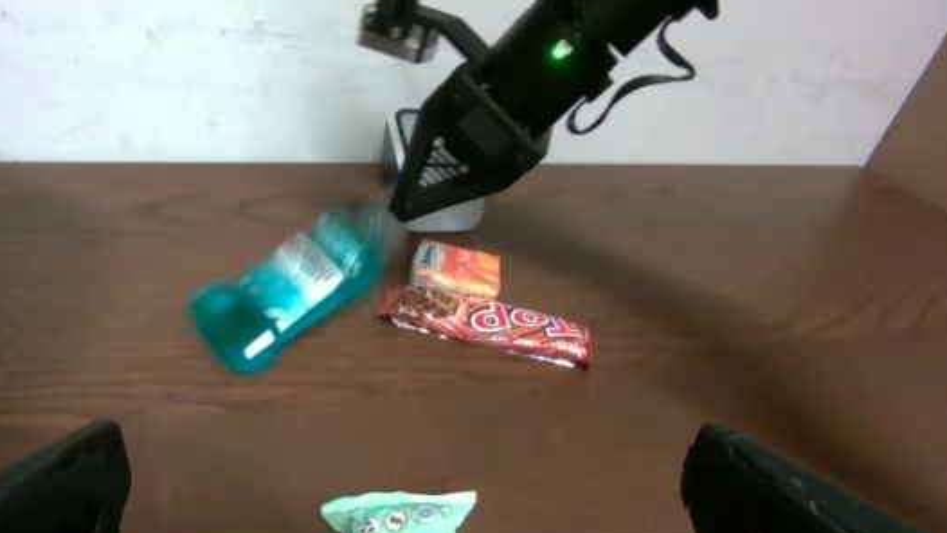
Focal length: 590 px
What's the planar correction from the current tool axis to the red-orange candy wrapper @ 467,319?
Shift 52 mm right and 185 mm down.
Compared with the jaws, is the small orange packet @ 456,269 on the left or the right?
Should be right.
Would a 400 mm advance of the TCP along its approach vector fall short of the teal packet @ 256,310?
No.
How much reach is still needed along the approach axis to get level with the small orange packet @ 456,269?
About 381 mm, forward only.
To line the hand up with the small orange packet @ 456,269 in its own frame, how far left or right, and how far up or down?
Move 47 mm right and 169 mm down.
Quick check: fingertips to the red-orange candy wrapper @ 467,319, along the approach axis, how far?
About 326 mm.
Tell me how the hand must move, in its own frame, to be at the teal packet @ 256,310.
The gripper should go 101 mm left, 145 mm down and 275 mm forward.
